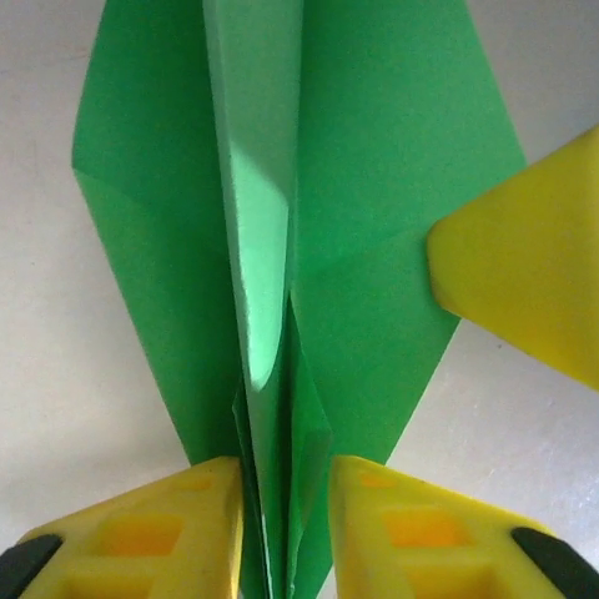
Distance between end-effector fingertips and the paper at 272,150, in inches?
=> 2.4 inches
